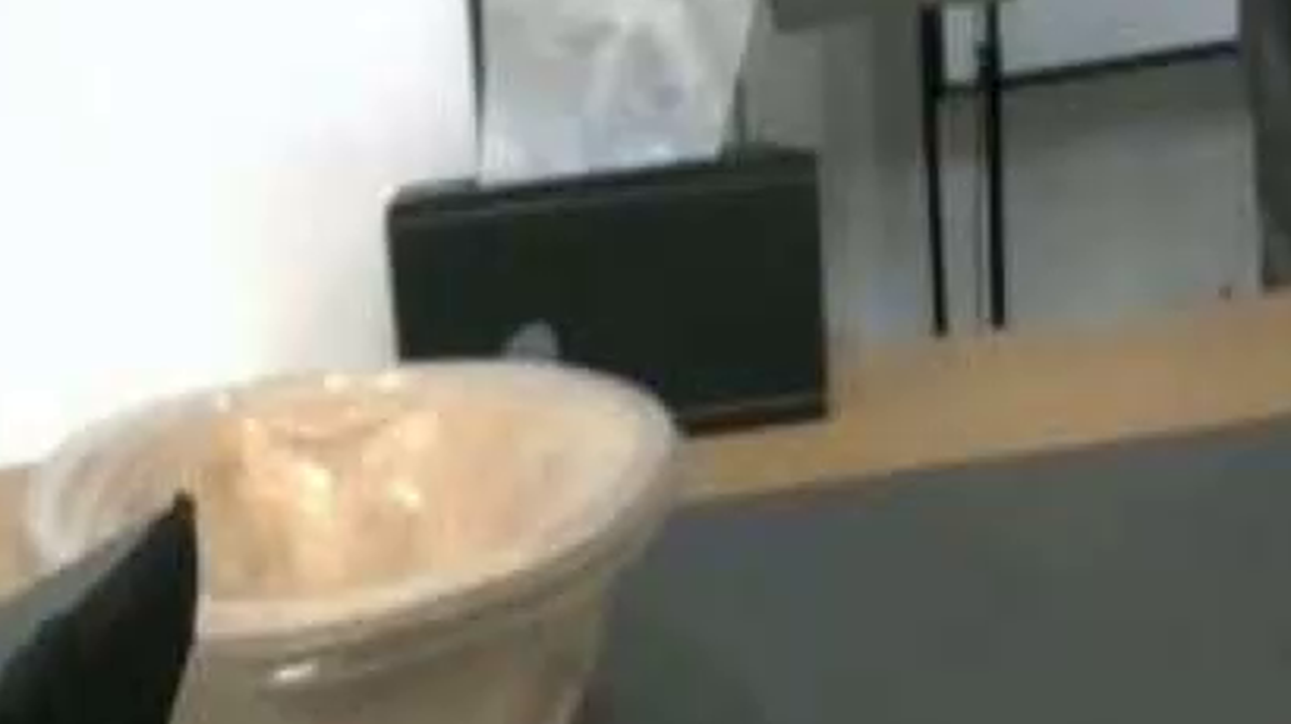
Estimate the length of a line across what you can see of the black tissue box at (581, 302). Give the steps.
True size ≈ 19.5 cm
Endpoints: (394, 320), (821, 281)
Apparent size = √((821 - 394)² + (320 - 281)²) = 429 px
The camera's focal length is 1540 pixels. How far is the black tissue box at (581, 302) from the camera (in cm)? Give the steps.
Distance = focal length × true size / apparent size = 1540 × 19.5 / 429 = 70.0 cm
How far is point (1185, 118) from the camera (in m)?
3.01
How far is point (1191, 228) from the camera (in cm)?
305.1
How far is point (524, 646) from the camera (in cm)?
30.9
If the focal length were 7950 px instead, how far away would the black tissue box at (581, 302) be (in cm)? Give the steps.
Distance = focal length × true size / apparent size = 7950 × 19.5 / 429 = 361.4 cm
